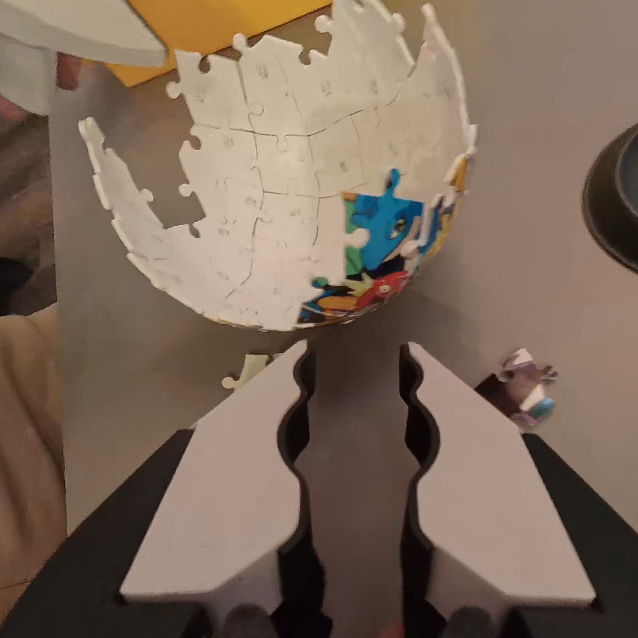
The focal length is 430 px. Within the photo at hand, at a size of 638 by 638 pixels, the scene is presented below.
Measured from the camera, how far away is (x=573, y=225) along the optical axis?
0.602ft

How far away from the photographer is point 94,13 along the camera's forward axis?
0.486 ft

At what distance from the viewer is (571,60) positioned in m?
0.228

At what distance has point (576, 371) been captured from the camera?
6.03 inches

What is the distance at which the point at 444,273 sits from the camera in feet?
0.645

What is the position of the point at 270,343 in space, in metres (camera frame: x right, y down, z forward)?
(-0.022, 0.014, 0.216)

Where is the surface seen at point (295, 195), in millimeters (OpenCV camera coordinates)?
(-8, -56, 221)

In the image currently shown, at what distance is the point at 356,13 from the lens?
0.180 metres

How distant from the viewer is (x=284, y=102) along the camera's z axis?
214mm

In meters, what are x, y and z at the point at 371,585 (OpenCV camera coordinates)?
(0.020, 0.098, 0.143)

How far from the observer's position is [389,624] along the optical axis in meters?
0.134

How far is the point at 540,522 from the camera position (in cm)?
6.6
